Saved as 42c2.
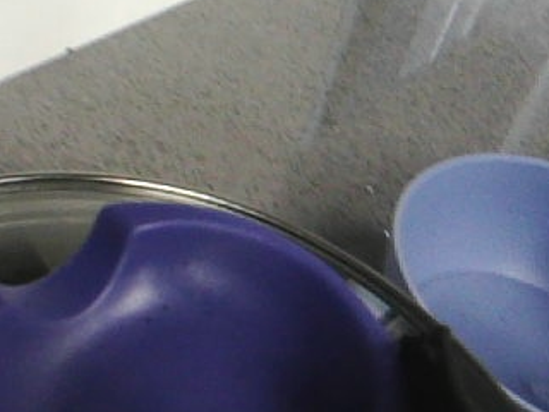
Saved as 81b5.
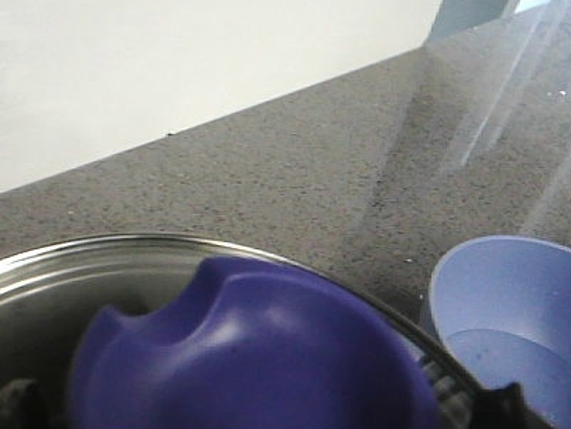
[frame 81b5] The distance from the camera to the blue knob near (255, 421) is 118 mm.
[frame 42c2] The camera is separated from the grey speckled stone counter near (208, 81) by 495 mm.
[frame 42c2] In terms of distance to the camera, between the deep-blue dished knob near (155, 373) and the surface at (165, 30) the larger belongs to the surface at (165, 30).
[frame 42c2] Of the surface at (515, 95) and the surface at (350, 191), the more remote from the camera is the surface at (515, 95).
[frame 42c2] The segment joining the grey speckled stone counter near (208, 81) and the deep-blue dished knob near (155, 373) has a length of 391 mm.
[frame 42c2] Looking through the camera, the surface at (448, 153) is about 500 mm away.
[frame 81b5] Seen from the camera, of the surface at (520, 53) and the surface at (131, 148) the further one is the surface at (520, 53).
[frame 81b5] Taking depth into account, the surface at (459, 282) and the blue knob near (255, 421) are 289 mm apart.
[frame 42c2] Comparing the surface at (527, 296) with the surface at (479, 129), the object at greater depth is the surface at (479, 129).
